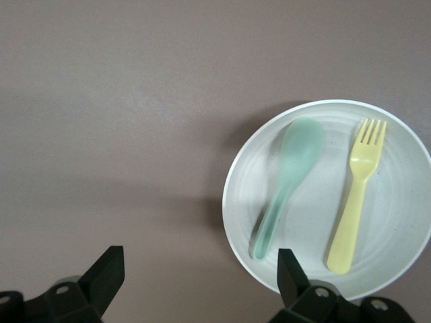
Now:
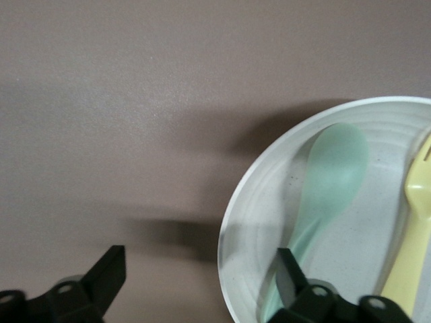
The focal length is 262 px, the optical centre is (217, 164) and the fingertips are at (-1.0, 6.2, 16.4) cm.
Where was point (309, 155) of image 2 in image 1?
[283, 138]
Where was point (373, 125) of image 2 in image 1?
[326, 118]
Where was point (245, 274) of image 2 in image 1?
[241, 224]
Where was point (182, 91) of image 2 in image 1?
[198, 95]
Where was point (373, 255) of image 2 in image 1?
[329, 208]
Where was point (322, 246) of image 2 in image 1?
[294, 203]
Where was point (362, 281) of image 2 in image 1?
[322, 227]
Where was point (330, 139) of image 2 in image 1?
[297, 128]
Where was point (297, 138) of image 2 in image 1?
[276, 126]
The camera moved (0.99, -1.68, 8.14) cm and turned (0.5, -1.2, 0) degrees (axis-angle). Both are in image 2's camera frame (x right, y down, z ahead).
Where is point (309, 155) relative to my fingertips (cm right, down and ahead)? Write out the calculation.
In image 1: (283, 138)
Lens distortion: small
With the camera's turn undone = (283, 138) rotated by (-0.5, 1.2, 0) degrees = (289, 140)
Disparity in x = 289 - 309 = -20 px
Pixels from centre = 289 - 217 = 72 px
Depth = (focal length · move right - pixels from centre · move ahead) / disparity = (262 · 0.99 - 72 · 8.14) / (-20) = (259.38 - 586.08) / (-20) = -326.7 / (-20) = 16.3 cm
Right of the camera = (x - centre x) · depth / focal length = (309 - 217) · 16.3 / 262 = 5.7 cm
Down from the camera = (y - centre y) · depth / focal length = (155 - 164) · 16.3 / 262 = -0.6 cm
Offset = (right, down, depth) - fingertips = (5.7, -0.6, 16.3) - (-1.0, 6.2, 16.4) = (6.7, -6.8, -0.1) cm
Between the fingers? no
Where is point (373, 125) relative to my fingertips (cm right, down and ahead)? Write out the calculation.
In image 1: (326, 118)
Lens distortion: small
With the camera's turn undone = (326, 118) rotated by (-0.5, 1.2, 0) degrees = (332, 120)
Disparity in x = 332 - 373 = -41 px
Pixels from centre = 332 - 217 = 115 px
Depth = (focal length · move right - pixels from centre · move ahead) / disparity = (262 · 0.99 - 115 · 8.14) / (-41) = (259.38 - 936.1) / (-41) = -676.72 / (-41) = 16.5 cm
Right of the camera = (x - centre x) · depth / focal length = (373 - 217) · 16.5 / 262 = 9.8 cm
Down from the camera = (y - centre y) · depth / focal length = (125 - 164) · 16.5 / 262 = -2.5 cm
Offset = (right, down, depth) - fingertips = (9.8, -2.5, 16.5) - (-1.0, 6.2, 16.4) = (10.8, -8.7, 0.1) cm
Between the fingers? no
